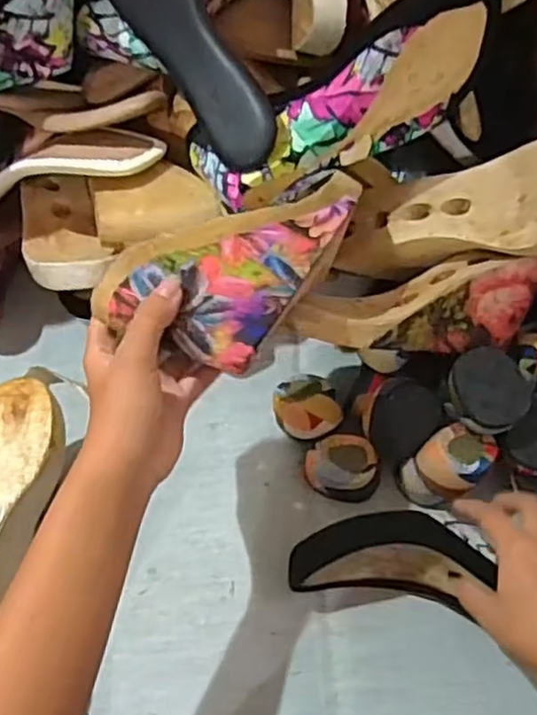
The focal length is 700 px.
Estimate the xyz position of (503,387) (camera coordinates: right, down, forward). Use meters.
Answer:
(0.173, 0.022, 0.515)

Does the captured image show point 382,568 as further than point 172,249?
Yes

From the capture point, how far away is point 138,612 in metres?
0.544

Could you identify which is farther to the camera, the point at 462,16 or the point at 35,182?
the point at 35,182

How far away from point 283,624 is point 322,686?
5.4 cm

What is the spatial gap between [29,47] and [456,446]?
437 millimetres

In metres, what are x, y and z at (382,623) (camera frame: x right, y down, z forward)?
(0.090, 0.210, 0.544)

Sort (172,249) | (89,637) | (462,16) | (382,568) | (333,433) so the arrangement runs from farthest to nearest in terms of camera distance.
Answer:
1. (333,433)
2. (382,568)
3. (462,16)
4. (172,249)
5. (89,637)

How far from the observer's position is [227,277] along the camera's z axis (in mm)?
421

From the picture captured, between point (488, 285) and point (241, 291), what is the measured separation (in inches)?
7.95

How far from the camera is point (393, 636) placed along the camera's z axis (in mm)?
541

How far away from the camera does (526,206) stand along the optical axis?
510 mm

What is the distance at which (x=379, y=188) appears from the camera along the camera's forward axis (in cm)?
56.8

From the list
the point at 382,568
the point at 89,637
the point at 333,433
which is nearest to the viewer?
the point at 89,637

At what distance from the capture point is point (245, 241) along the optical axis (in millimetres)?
438

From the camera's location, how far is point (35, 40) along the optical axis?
539 mm

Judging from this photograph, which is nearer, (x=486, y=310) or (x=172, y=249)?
(x=172, y=249)

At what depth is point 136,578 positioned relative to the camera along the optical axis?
21.90 inches

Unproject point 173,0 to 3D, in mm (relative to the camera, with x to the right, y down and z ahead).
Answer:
(-66, -246, 506)

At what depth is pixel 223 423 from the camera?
0.619 metres

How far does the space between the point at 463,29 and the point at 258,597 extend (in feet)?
1.416

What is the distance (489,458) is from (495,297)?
4.79 inches

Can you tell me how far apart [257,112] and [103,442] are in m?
0.258
